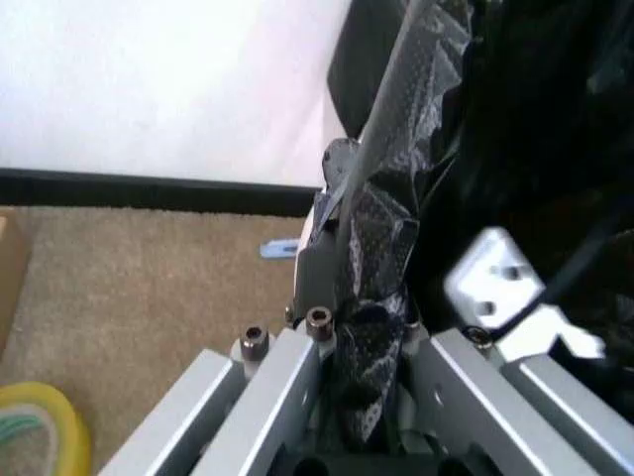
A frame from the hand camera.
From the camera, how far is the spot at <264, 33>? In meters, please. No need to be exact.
0.37 m
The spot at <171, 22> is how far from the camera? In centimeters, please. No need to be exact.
34 cm
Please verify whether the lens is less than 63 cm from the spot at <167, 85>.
Yes
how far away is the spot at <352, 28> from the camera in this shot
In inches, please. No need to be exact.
14 in
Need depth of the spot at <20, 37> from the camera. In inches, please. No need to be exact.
13 in
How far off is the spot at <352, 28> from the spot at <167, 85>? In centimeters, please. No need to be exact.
23 cm
